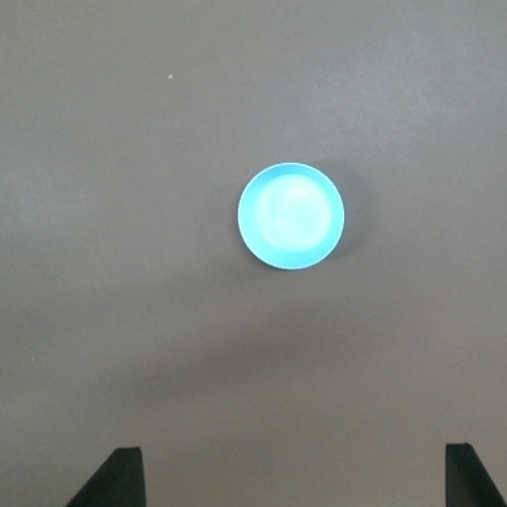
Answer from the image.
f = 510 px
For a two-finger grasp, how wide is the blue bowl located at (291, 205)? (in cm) ~12.1cm.
